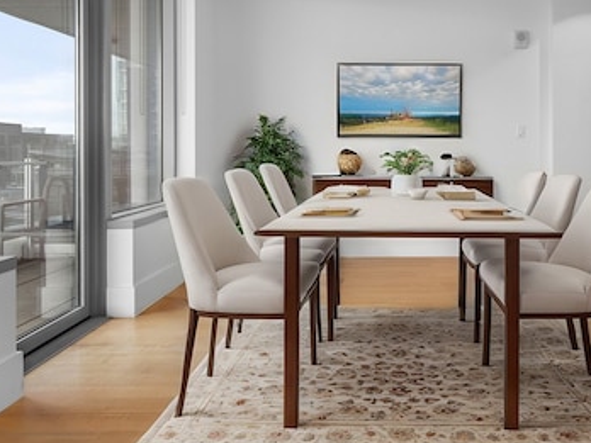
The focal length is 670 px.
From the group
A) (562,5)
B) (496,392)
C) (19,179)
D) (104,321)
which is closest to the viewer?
(496,392)

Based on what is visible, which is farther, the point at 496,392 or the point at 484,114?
the point at 484,114

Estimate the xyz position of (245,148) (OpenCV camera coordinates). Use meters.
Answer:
(-0.45, -0.68, 6.24)

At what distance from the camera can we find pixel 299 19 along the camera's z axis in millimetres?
6157

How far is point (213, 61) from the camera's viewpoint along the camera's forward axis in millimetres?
5949

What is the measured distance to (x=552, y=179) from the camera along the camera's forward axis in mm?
3471

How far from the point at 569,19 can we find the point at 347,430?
4.78 m

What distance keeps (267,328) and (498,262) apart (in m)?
1.47

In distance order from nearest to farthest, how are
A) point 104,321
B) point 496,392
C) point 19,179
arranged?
point 496,392 → point 19,179 → point 104,321

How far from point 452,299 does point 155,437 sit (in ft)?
8.33

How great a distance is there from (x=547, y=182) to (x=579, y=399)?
55.7 inches

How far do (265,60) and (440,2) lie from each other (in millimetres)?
1709

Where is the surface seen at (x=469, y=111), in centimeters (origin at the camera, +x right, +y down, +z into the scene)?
(161, -102, 605)

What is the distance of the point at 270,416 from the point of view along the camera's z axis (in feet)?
8.25

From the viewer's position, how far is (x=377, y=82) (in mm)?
6118

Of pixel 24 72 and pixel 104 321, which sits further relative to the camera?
pixel 104 321

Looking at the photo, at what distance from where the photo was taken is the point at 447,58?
19.8ft

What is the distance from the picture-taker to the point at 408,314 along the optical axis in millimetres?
3995

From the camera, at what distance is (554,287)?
235cm

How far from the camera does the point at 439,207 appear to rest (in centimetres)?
289

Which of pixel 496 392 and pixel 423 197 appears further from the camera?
pixel 423 197

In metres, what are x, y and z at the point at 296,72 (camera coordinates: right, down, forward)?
(0.01, -1.39, 6.22)

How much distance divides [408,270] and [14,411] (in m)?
3.48
